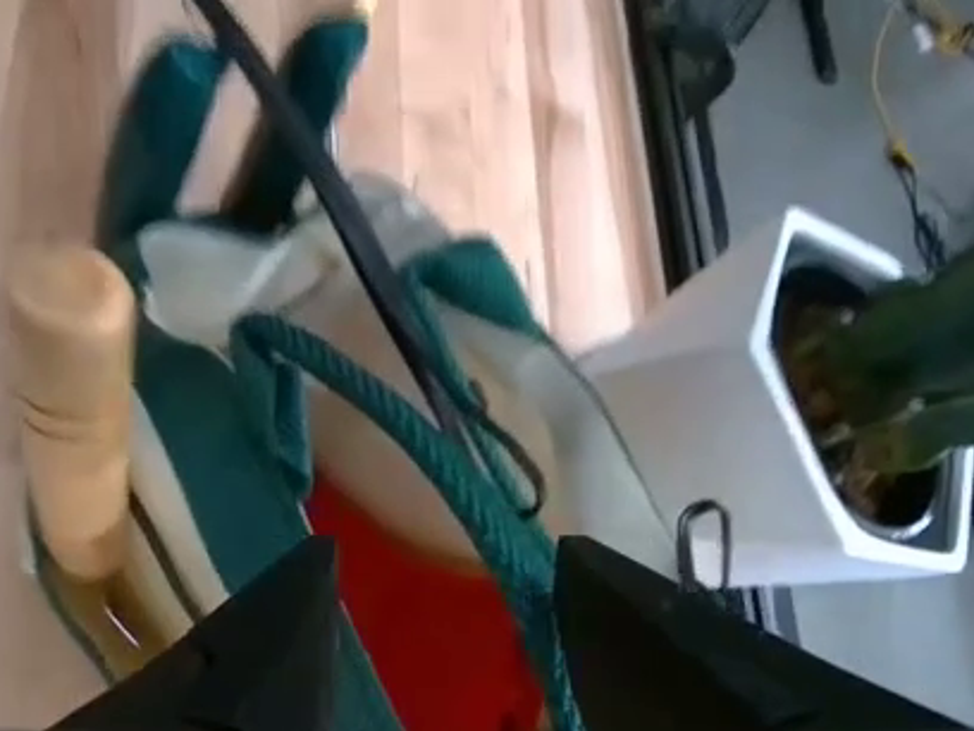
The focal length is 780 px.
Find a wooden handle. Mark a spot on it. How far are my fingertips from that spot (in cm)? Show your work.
Where the fingertips would meet: at (462, 563), depth ≈ 10.9 cm
Wooden handle: at (68, 287), depth ≈ 10.1 cm
Ahead = object depth - fingertip depth = 10.1 - 10.9 = -0.8 cm
Right of the fingertips ≈ -5.2 cm
Down from the fingertips ≈ -3.7 cm
Total distance = √(ahead² + right² + down²) = √((-0.8)² + (-5.2)² + (-3.7)²) = 6.4 cm
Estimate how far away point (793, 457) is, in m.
0.24
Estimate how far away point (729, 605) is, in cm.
39.8
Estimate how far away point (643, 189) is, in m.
0.48
